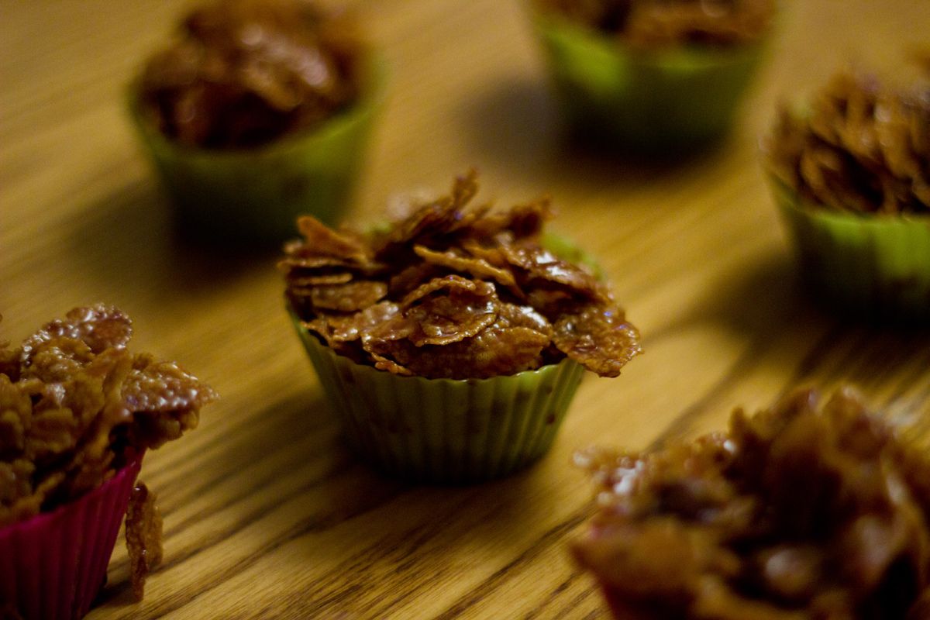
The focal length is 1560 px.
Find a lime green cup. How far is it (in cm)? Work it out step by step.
Location: (450, 408)
Opposite edges: (341, 419), (573, 397)
Span in pixels = √((573 − 341)² + (419 − 397)²) = 233 px
True span ≈ 5.2 cm
Distance = focal length × true span ÷ span in pixels = 1560 × 5.2 ÷ 233 = 34.8 cm
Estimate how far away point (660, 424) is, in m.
0.378
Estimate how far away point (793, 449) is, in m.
0.290
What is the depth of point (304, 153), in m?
0.415
